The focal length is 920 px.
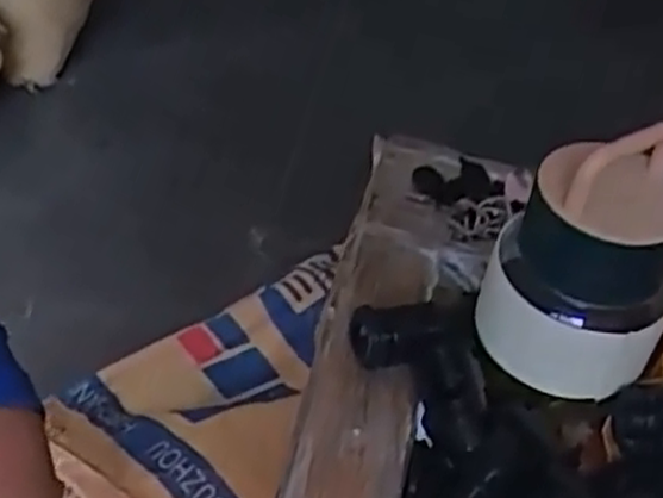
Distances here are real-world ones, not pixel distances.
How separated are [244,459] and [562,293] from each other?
64.7 cm

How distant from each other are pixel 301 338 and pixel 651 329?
0.744 meters

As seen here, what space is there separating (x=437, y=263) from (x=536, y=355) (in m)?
0.100

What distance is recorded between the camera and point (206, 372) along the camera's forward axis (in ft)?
3.509

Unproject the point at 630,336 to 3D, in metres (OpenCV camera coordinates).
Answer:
(0.119, 0.035, 0.363)

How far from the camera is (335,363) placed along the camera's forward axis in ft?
1.309

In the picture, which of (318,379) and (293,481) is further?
(318,379)

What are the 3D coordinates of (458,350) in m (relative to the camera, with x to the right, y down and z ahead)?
(0.054, 0.043, 0.388)

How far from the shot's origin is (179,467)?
0.912 metres

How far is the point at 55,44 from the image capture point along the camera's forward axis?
206.1cm

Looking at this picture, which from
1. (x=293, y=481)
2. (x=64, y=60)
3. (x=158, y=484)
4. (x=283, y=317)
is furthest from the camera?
(x=64, y=60)

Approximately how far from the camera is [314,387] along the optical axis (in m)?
0.390

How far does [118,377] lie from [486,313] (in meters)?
0.728

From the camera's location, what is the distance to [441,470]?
37.4 cm

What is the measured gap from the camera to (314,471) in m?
0.364

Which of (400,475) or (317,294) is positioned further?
(317,294)

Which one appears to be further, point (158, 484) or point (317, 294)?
point (317, 294)

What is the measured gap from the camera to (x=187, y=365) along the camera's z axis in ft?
3.377

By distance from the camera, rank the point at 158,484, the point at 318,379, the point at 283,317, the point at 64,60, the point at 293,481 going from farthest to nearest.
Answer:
the point at 64,60
the point at 283,317
the point at 158,484
the point at 318,379
the point at 293,481

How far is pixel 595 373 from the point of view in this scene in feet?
1.231

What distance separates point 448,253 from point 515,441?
0.128m

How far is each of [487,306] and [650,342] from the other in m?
0.068

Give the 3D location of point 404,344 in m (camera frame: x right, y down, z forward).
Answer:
(0.031, 0.041, 0.394)
